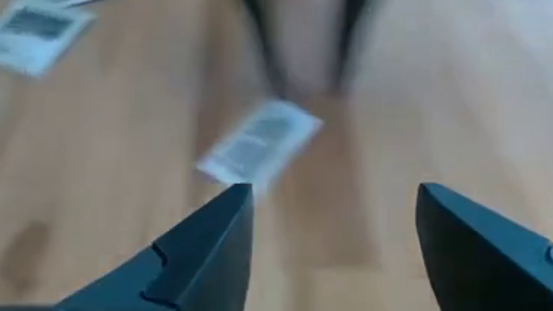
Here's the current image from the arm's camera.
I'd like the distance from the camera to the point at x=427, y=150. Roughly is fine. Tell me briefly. It's 26 cm away.
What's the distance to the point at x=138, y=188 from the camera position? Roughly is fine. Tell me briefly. It's about 24 cm away.
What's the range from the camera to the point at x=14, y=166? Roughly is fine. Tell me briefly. Roughly 24 cm.
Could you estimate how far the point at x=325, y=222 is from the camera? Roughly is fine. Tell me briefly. It's 23 cm away.
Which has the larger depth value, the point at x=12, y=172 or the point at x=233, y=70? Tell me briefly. The point at x=233, y=70 is farther.
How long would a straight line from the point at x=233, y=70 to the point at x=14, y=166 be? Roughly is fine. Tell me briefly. 12 cm
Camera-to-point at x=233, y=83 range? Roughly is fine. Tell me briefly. Close to 28 cm.
